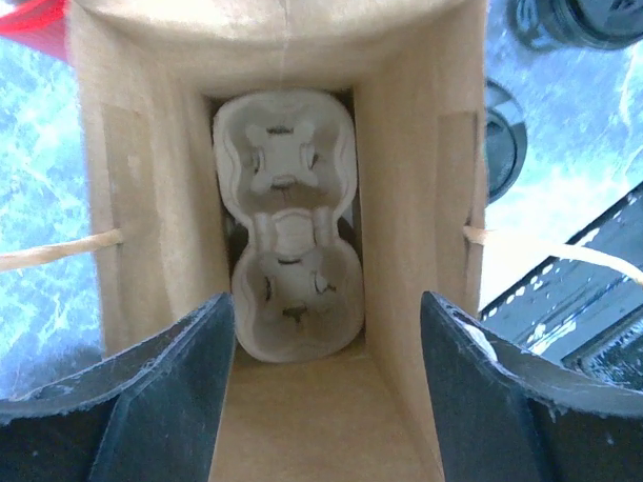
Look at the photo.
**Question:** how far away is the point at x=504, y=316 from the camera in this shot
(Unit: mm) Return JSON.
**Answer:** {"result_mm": 439}

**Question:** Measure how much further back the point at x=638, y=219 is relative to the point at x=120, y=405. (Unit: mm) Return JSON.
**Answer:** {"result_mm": 363}

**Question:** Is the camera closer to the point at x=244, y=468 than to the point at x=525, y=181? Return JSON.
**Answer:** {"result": true}

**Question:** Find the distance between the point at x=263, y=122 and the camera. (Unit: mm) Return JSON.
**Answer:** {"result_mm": 357}

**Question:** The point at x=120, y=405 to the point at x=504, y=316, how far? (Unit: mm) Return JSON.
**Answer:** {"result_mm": 428}

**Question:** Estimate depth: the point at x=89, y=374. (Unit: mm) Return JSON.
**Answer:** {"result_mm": 84}

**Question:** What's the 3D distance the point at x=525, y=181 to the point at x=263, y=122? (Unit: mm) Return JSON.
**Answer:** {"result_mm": 243}

